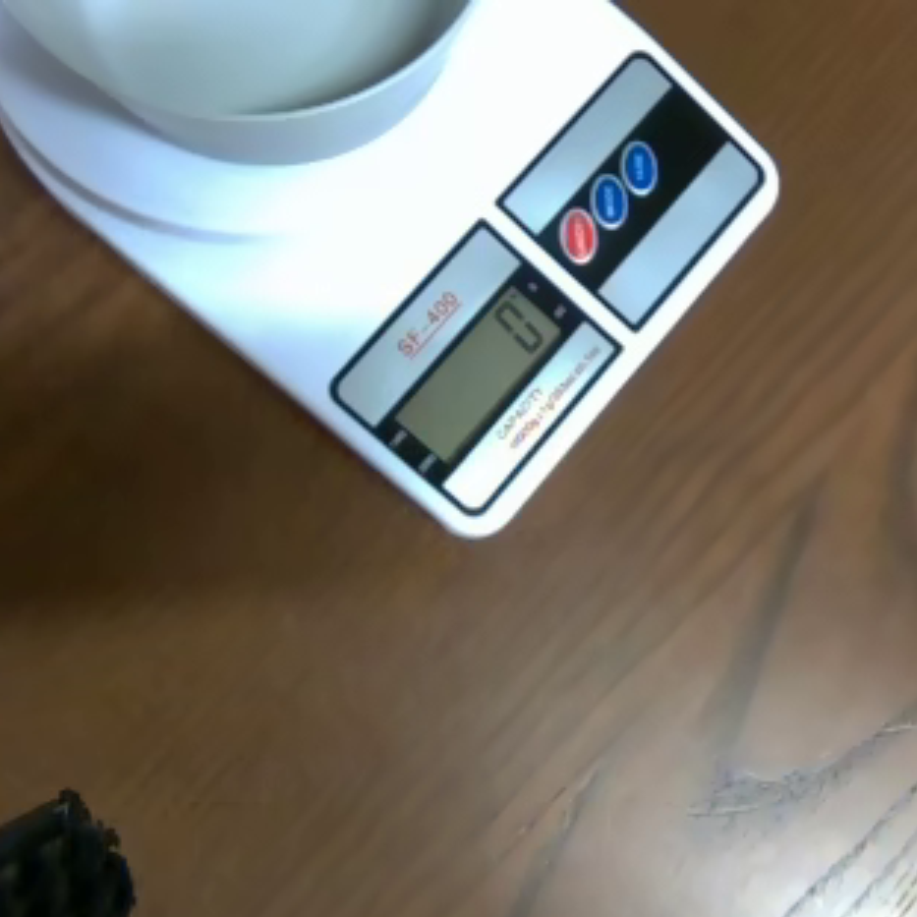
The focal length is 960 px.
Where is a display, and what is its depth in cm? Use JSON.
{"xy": [461, 396], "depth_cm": 27.1}
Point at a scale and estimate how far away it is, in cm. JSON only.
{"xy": [455, 275], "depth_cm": 27.2}
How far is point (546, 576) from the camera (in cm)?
28.8
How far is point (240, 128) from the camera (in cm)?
21.4
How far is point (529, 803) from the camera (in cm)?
28.0
